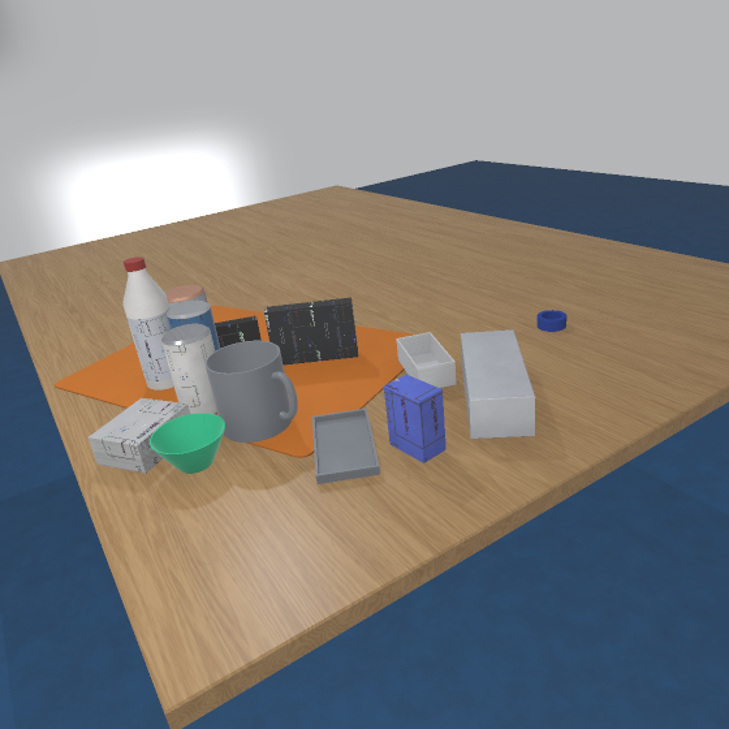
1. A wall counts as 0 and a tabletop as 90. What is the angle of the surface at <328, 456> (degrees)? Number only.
90
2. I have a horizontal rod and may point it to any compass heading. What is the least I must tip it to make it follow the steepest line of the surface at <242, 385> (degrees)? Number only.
90
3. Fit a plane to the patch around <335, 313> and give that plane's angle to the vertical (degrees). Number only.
0
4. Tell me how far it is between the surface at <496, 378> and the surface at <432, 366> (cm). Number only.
11.2
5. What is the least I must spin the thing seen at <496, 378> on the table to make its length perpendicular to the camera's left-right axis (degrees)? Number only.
8
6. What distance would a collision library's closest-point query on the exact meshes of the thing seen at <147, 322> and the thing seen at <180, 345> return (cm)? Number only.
7.2
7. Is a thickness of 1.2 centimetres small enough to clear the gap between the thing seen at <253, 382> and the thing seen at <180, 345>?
Yes.
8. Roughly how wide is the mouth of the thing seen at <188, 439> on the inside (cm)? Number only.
8.9
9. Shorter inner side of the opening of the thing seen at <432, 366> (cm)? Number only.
5.1
